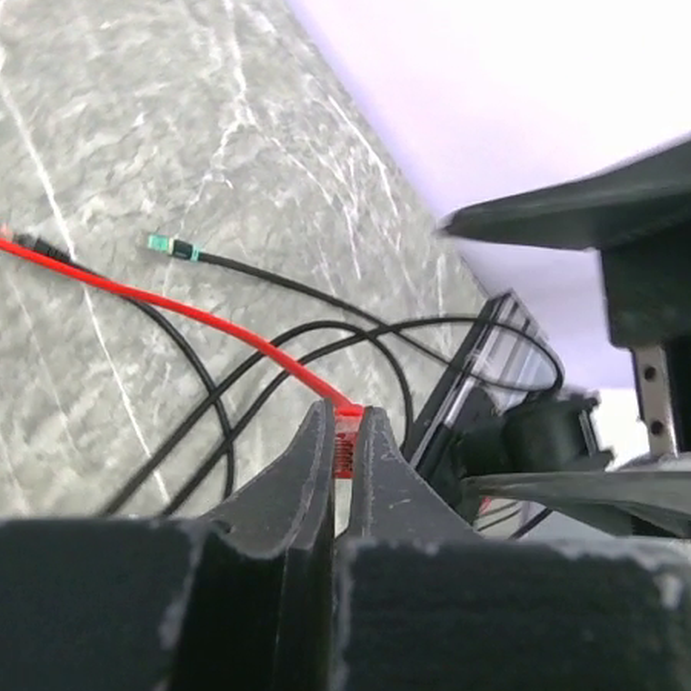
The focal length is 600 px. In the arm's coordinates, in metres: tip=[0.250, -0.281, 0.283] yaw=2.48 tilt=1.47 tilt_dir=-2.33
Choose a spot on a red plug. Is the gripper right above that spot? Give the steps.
Red plug: pixel (347, 415)
Where the gripper would land: (15, 565)
Gap right in the picture ≈ -0.011 m (as if seen from straight overhead; perspective puts the point's pixel right of the landing spot)
Gap up in the picture ≈ -0.006 m (as if seen from straight overhead; perspective puts the point's pixel above the landing spot)
Picture right, in the arm's axes = (cos(yaw), sin(yaw)) = (cos(2.48), sin(2.48)) = (-0.789, 0.614)
Picture up, in the arm's axes = (-sin(yaw), cos(yaw)) = (-0.614, -0.789)
Move = gap right * picture right + gap up * picture up = -0.011 * (-0.789, 0.614) + (-0.006) * (-0.614, -0.789) = (0.012, -0.002) m
Goal = tip + move = (0.250, -0.281) + (0.012, -0.002) = (0.262, -0.283) m
Distance to move = sqrt(0.012^2 + (-0.002)^2) = 0.012 m
Lined up (within 0.02 m)? 0.012 < 0.02, so yes
